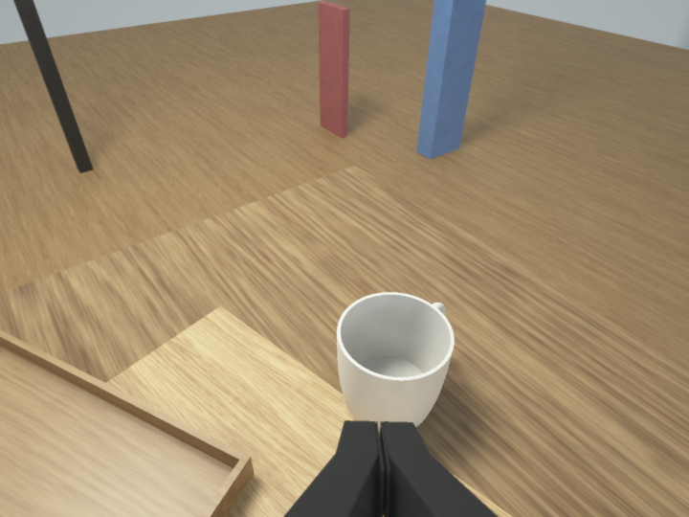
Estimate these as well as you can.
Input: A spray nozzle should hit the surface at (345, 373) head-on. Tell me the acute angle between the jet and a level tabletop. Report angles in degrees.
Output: Roughly 2°.
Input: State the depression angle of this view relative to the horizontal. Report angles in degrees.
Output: Roughly 39°.
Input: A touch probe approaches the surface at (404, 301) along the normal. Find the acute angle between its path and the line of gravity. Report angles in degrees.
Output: Roughly 89°.
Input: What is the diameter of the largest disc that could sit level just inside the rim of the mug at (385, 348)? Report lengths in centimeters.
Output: Roughly 8.8 centimeters.
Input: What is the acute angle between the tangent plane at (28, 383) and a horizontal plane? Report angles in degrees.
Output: Roughly 0°.
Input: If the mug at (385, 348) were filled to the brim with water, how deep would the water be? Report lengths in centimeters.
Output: Roughly 7.6 centimeters.
